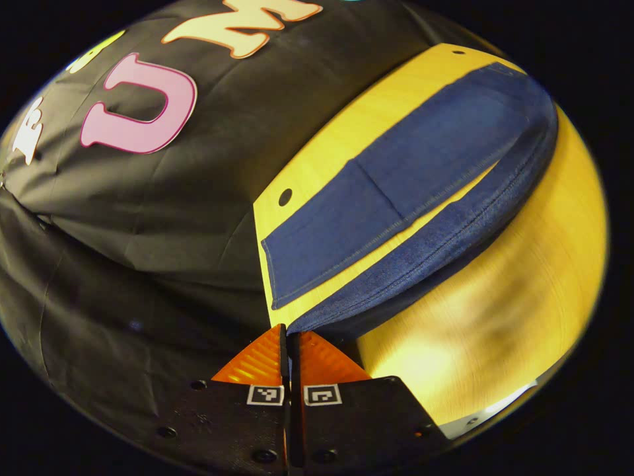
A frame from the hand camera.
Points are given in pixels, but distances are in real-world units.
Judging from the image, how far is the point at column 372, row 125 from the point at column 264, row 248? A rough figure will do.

approx 0.42 meters

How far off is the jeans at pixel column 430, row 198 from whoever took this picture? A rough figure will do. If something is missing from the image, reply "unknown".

0.26 meters.

